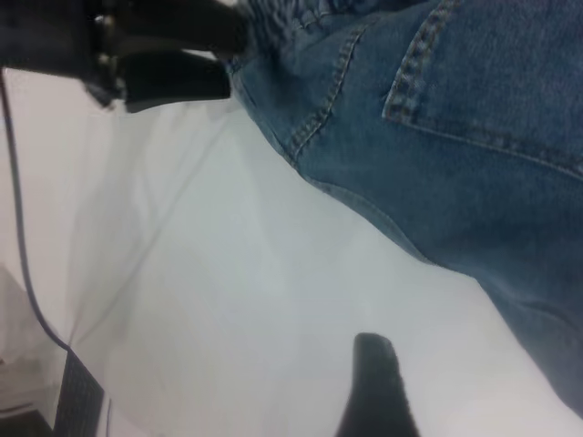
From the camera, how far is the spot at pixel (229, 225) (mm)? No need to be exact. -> 431
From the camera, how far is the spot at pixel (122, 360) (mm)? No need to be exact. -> 518
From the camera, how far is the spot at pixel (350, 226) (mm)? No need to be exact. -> 363
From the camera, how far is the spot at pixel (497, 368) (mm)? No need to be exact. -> 304
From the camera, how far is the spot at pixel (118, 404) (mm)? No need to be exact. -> 522
